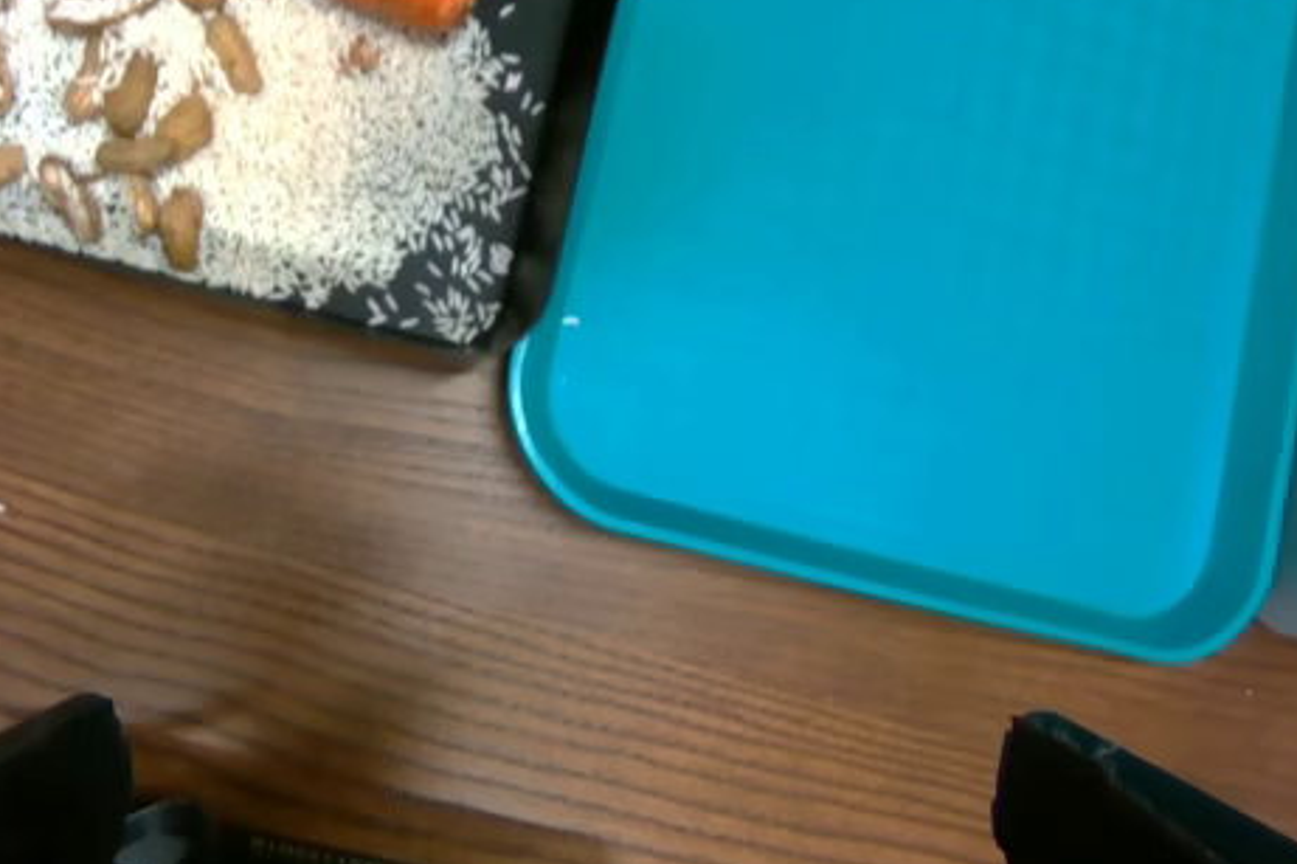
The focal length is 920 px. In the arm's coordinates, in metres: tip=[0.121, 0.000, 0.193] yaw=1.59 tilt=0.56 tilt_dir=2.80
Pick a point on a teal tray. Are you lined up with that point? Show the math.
Teal tray: pixel (910, 361)
Going straight down, the gripper lands at: (422, 564)
Error right in the picture ≈ 0.175 m
Error up in the picture ≈ 0.073 m
Picture right, in the arm's axes = (cos(yaw), sin(yaw)) = (cos(1.59), sin(1.59)) = (-0.019, 1.000)
Picture up, in the arm's axes = (-sin(yaw), cos(yaw)) = (-1.000, -0.019)
Move = error right × picture right + error up × picture up = 0.175 × (-0.019, 1.000) + 0.073 × (-1.000, -0.019) = (-0.076, 0.174) m
Goal = tip + move = (0.121, 0.000) + (-0.076, 0.174) = (0.045, 0.174) m
Length of the move = √((-0.076)² + 0.174²) = 0.190 m
Lined up (within 0.02 m)? 0.190 ≥ 0.02, so no
